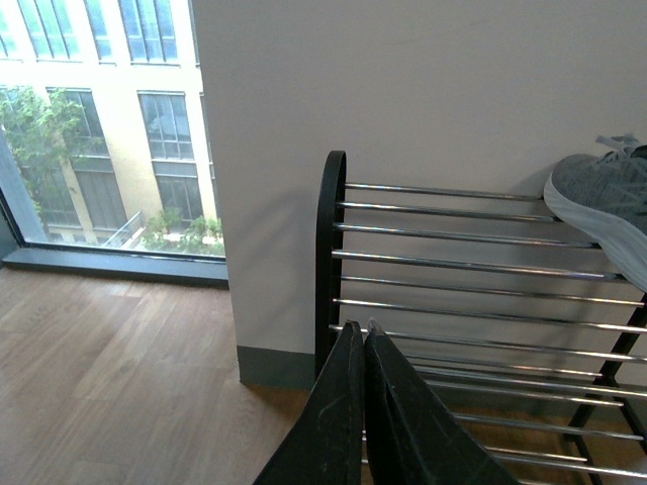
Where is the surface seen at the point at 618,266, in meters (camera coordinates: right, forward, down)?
(0.279, 0.378, 0.018)

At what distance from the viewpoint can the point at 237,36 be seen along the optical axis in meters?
0.493

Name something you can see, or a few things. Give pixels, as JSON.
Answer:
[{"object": "large window", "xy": [101, 121]}]

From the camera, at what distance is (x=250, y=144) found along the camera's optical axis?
570mm

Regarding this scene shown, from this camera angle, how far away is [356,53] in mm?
485

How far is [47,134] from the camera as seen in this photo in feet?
3.413

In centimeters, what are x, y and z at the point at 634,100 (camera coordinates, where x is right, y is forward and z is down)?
(36.2, 46.5, -17.1)

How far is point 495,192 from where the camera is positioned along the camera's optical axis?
54.3 cm

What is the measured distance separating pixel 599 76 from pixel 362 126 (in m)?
0.278

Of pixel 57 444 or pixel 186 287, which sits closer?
pixel 57 444

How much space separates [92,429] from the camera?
77.6cm

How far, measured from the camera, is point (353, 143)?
1.785 ft

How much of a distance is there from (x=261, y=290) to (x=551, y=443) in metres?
0.603

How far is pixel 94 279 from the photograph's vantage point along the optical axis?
1.201 m

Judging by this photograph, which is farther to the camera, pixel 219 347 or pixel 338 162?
pixel 219 347

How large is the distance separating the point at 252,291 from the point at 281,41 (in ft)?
1.346

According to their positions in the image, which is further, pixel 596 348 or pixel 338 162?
pixel 596 348

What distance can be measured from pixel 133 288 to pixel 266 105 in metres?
0.843
